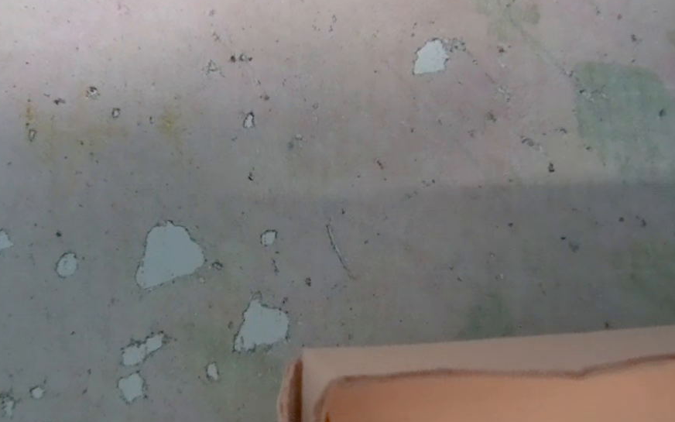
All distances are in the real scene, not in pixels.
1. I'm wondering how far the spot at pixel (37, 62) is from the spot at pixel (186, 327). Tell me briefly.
~9.8 cm
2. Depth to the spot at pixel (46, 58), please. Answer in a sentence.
The camera is 17.2 cm from the spot at pixel (46, 58).
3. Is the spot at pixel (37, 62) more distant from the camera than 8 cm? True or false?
true
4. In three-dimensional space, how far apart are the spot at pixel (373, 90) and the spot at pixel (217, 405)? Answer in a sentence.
My estimate is 10.2 cm.
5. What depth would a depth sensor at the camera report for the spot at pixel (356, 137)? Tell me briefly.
Roughly 16.6 cm.
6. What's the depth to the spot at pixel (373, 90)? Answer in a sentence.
I'd estimate 17.0 cm.
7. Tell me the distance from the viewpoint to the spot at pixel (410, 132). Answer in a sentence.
Its depth is about 16.7 cm.
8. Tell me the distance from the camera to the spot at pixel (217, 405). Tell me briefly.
About 14.8 cm.
